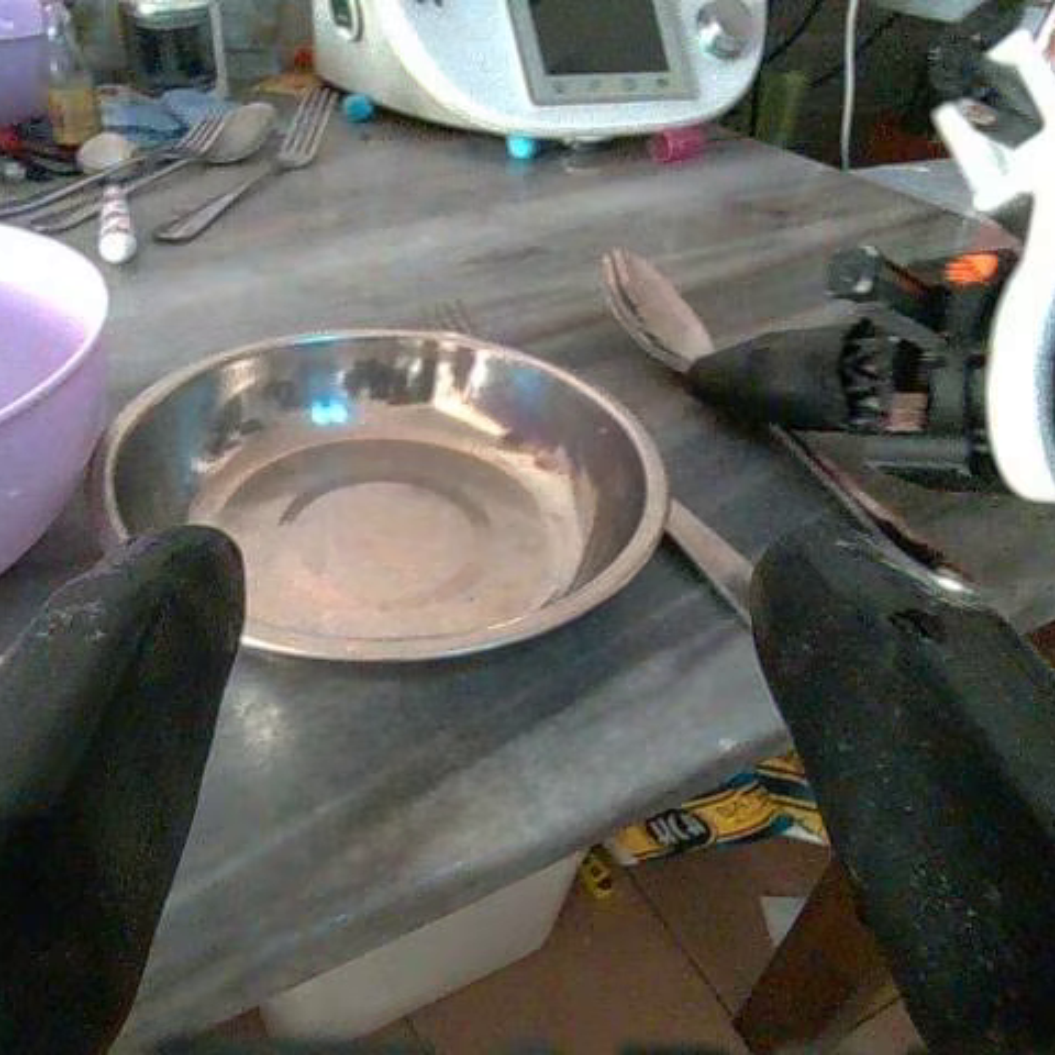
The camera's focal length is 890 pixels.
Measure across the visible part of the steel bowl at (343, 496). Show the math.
Real size ≈ 13.6 cm
Edge pixels: (100, 496), (667, 496)
Size in the image = 667 - 100 = 567 px
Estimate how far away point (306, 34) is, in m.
0.67
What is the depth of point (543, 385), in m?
0.27
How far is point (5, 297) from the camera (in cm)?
23.7
